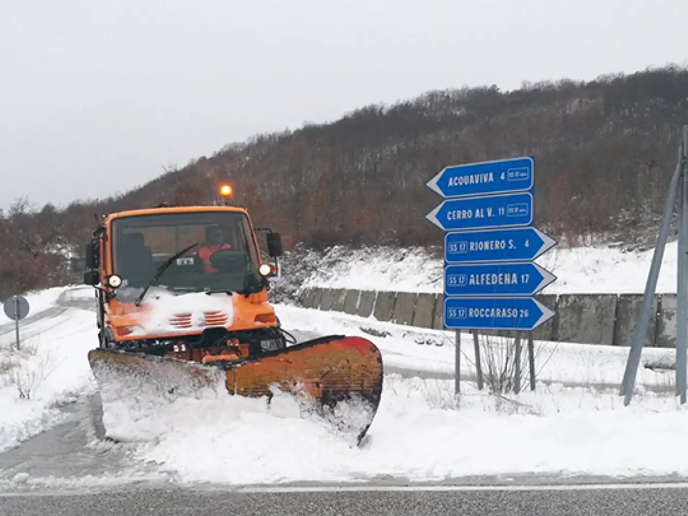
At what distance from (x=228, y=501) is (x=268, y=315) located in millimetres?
2998

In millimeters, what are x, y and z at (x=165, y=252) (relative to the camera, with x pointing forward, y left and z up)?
(8009, 2124, 60)

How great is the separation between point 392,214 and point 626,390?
1388 inches

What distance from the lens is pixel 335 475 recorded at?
5468mm

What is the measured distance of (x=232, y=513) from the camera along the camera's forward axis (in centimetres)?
463

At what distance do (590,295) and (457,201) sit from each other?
9495 mm

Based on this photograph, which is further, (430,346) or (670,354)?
(430,346)

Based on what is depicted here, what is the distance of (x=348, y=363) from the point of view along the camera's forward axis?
6171 mm

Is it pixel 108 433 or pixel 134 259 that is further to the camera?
pixel 134 259

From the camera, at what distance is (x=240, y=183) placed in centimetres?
7613

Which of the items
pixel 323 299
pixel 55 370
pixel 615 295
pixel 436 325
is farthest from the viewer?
pixel 323 299

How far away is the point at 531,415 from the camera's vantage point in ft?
22.7

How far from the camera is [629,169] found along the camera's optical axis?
38448 mm

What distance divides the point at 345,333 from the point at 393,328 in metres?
1.92

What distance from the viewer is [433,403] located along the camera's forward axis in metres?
7.79

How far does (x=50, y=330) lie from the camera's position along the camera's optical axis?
26.3m

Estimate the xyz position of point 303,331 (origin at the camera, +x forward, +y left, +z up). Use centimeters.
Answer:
(2215, 135, -244)

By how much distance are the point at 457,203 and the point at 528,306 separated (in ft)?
5.51

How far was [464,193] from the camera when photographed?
867 cm

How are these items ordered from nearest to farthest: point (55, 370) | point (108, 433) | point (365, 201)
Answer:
point (108, 433) → point (55, 370) → point (365, 201)

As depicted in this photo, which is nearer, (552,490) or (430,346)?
(552,490)

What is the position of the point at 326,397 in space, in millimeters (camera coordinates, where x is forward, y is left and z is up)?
(6136, 159, -1288)

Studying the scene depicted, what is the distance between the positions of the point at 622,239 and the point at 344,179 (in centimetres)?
4436
